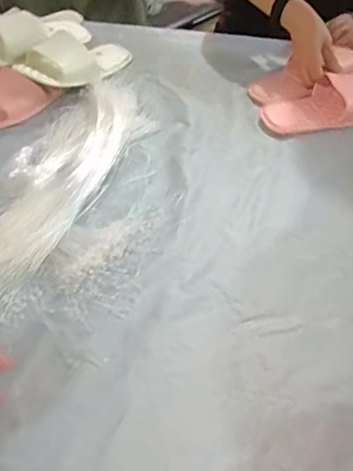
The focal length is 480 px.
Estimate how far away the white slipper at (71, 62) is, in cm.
88.5
